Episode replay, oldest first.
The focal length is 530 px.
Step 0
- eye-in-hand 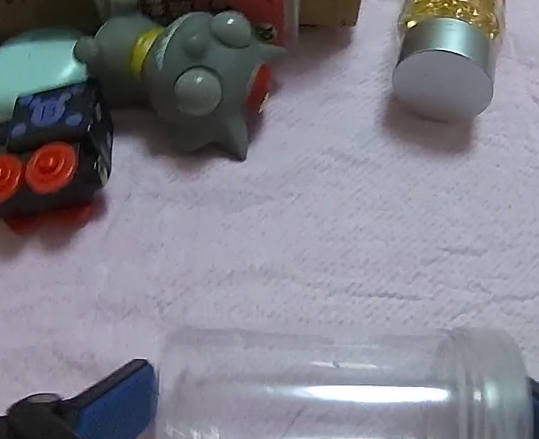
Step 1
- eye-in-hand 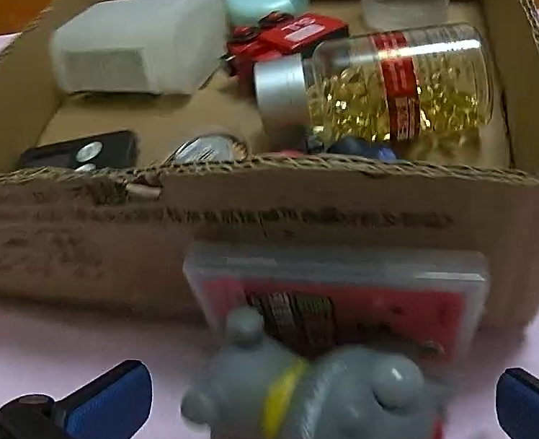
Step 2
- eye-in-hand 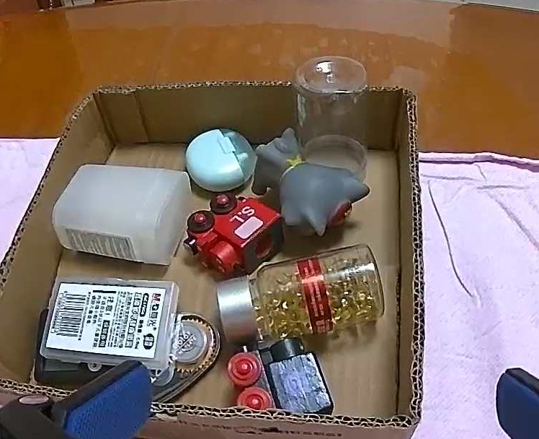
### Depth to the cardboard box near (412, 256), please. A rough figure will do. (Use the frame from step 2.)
11in.

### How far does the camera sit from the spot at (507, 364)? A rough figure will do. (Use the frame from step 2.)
12in.

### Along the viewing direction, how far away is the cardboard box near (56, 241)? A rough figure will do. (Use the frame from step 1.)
7in.

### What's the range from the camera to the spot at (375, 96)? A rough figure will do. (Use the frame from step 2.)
15in.

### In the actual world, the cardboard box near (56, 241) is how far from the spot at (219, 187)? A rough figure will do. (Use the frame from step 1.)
3in.

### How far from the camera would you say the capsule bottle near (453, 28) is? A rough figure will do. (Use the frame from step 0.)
7in.

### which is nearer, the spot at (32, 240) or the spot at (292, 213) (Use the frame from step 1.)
The spot at (292, 213).

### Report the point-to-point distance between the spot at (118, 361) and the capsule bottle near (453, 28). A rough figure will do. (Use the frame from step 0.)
7in.

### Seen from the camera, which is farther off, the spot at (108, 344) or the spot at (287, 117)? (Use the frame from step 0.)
The spot at (287, 117).

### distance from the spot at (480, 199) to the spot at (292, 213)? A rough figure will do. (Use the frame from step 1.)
2in.

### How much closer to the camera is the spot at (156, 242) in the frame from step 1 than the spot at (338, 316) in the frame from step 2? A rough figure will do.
5in.

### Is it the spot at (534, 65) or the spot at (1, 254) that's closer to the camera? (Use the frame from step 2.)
The spot at (1, 254).

